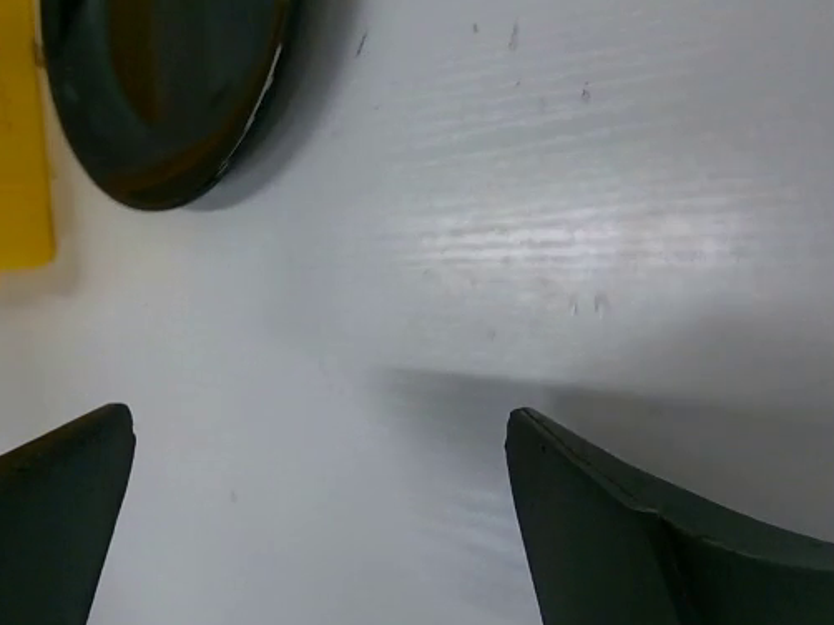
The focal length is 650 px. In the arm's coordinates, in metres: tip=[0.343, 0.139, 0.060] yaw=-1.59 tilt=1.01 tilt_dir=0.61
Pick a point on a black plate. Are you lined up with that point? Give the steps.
Black plate: at (166, 35)
Spot straight below the gripper: (425, 395)
Gap right in the picture ~ -0.106 m
Gap up in the picture ~ 0.117 m
Picture right, in the arm's axes = (cos(yaw), sin(yaw)) = (cos(-1.59), sin(-1.59)) = (-0.019, -1.000)
Picture up, in the arm's axes = (-sin(yaw), cos(yaw)) = (1.000, -0.019)
Move = gap right * picture right + gap up * picture up = -0.106 * (-0.019, -1.000) + 0.117 * (1.000, -0.019) = (0.119, 0.104) m
New position = tip + move = (0.343, 0.139) + (0.119, 0.104) = (0.462, 0.243) m
Distance to move = sqrt(0.119**2 + 0.104**2) = 0.158 m
Lined up (within 0.02 m)? 0.158 >= 0.02, so no
